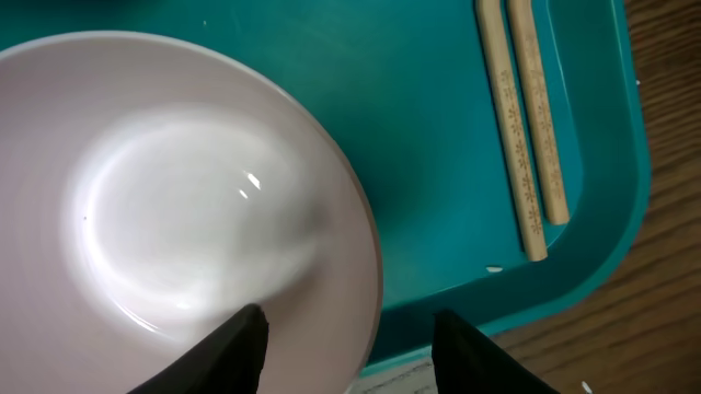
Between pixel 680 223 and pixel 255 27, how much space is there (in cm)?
18.5

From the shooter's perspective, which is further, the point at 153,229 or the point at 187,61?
the point at 153,229

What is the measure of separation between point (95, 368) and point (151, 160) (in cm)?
7.2

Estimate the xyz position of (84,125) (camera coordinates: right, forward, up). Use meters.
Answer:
(-0.082, 0.109, 0.023)

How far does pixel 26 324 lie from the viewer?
0.355ft

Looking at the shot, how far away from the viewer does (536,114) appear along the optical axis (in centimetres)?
12.8

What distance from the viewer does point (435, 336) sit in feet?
0.316

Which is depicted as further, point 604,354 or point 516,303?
point 604,354

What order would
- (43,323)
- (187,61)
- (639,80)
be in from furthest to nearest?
1. (639,80)
2. (43,323)
3. (187,61)

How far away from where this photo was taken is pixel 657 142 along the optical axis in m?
0.140

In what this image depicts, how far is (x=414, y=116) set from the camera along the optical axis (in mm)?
131

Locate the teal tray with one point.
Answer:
(439,164)

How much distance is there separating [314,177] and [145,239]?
6.7 cm

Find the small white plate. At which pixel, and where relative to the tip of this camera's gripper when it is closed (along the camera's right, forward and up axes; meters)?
(187,219), offset (-0.059, 0.034, 0.026)

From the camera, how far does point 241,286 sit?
5.29 inches

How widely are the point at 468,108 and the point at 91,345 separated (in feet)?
0.512

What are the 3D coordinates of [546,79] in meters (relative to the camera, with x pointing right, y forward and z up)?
(0.072, 0.130, 0.044)

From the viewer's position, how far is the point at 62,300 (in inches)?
4.67

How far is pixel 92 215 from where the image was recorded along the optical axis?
0.411 feet
